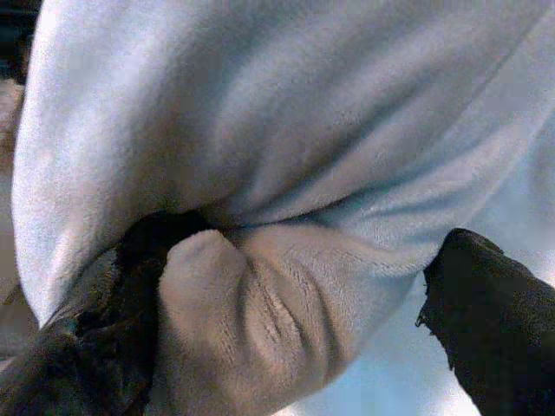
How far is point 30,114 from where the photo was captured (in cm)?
7.0

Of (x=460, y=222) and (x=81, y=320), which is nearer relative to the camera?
(x=81, y=320)

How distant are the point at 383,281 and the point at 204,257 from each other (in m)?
0.040

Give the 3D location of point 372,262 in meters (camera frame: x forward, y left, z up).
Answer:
(0.080, -0.021, -0.013)

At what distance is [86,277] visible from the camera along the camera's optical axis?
2.82 inches

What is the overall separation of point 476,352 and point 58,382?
7.8cm

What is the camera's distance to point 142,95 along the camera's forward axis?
0.198 ft

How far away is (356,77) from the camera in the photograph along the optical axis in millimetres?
63

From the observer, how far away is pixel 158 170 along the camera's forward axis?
0.070 metres

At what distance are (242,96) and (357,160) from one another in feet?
0.087

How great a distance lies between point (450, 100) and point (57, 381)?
0.274 ft

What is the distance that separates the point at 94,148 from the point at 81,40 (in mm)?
19

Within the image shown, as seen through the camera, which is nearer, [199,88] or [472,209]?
[199,88]

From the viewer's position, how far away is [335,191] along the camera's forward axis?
7.8 centimetres

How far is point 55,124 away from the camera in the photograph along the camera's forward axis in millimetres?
68

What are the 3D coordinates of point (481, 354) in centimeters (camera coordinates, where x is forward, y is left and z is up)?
(7.2, -4.1, -3.0)

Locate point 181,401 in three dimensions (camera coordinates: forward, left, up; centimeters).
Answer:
(7.4, 2.0, -4.1)

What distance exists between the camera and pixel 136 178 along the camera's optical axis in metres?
0.069

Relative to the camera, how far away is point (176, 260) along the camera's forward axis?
74 mm

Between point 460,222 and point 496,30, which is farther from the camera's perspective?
point 460,222

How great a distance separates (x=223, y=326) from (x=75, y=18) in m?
0.063
